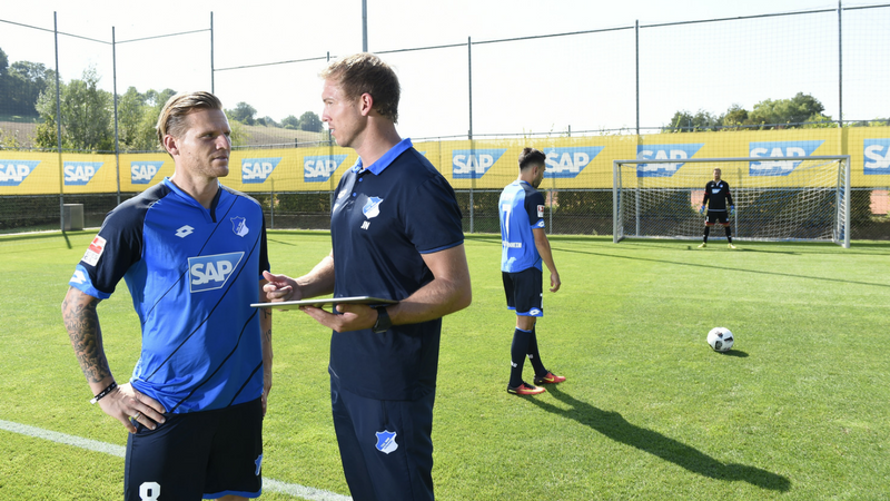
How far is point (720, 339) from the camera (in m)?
6.176
